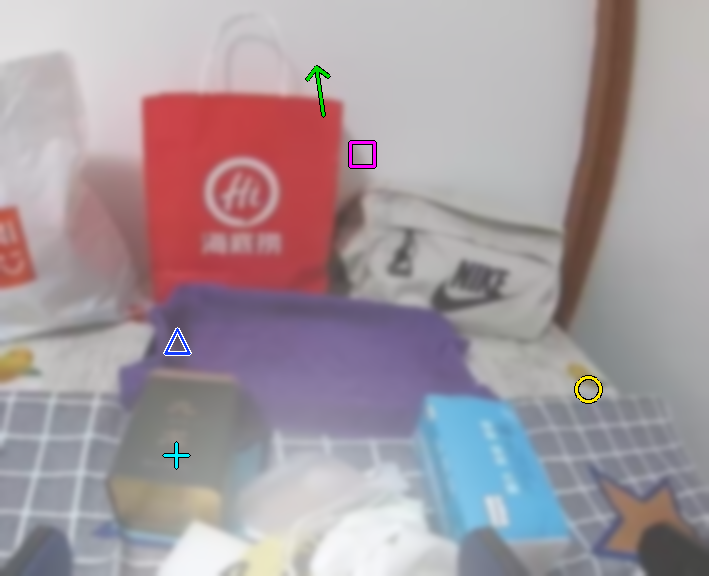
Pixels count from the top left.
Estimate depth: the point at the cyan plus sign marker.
27.0 centimetres

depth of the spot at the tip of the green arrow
61.3 centimetres

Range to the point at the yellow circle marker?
56.6 centimetres

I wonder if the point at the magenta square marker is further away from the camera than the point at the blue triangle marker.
yes

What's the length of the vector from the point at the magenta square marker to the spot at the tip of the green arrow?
15.0 centimetres

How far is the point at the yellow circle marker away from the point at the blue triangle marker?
52.8 centimetres

